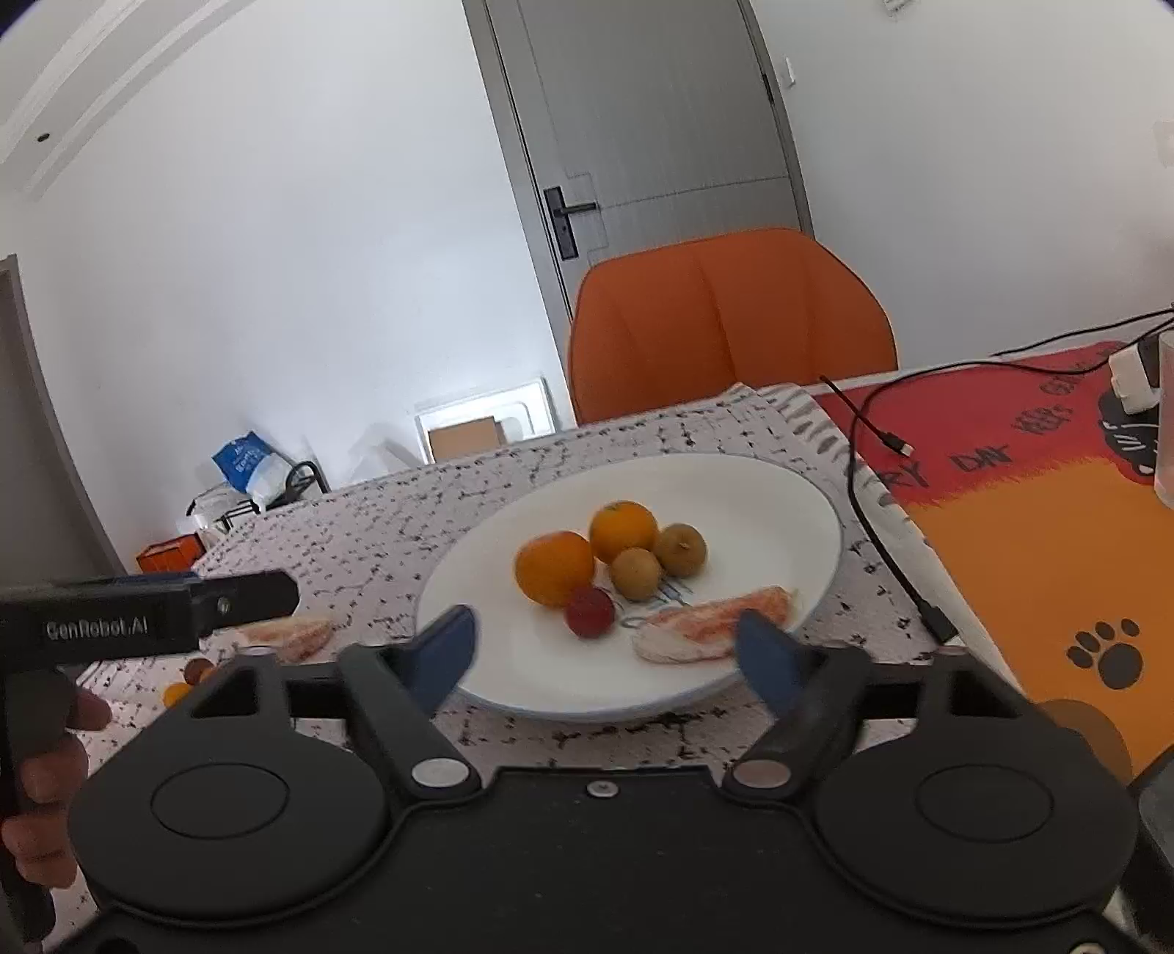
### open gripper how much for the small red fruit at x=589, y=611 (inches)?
0.9 inches

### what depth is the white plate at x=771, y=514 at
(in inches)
10.7 inches

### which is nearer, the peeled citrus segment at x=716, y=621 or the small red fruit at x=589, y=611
the peeled citrus segment

